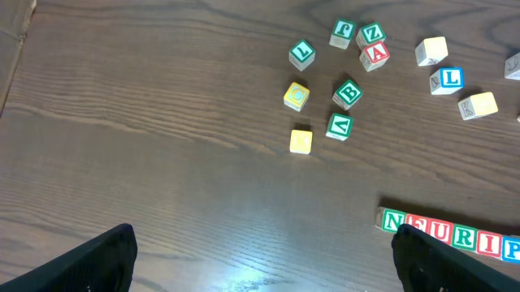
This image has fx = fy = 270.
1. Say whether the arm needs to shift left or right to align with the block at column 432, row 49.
right
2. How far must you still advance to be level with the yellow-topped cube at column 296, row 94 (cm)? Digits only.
32
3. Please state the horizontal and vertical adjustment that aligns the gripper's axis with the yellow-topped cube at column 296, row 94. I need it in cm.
right by 5 / down by 3
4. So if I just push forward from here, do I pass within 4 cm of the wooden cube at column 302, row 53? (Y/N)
N
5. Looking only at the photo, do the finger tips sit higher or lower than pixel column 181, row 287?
higher
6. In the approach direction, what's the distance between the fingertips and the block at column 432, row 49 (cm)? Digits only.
34
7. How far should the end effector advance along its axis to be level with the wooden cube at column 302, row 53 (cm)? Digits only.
36
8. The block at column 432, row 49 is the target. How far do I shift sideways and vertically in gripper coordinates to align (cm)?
right by 25 / up by 3
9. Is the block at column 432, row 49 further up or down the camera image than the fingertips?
up
